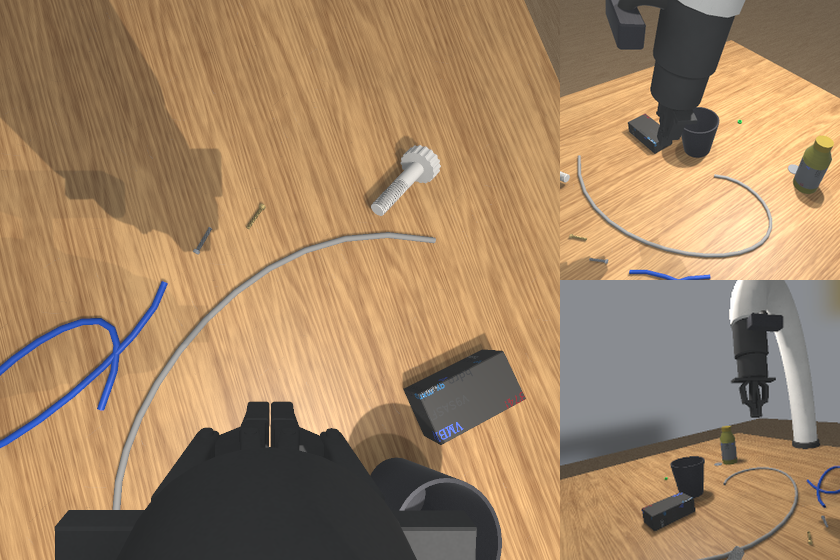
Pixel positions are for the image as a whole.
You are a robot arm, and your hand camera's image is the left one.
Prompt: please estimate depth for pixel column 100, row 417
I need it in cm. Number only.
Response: 30.6

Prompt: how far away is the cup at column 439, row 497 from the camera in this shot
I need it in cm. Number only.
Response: 31.1

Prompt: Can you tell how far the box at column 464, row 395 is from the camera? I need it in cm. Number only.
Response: 31.9

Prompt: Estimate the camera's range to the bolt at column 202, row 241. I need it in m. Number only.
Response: 0.335

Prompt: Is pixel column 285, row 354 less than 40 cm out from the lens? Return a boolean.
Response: True

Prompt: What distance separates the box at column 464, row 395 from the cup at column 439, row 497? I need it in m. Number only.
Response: 0.091

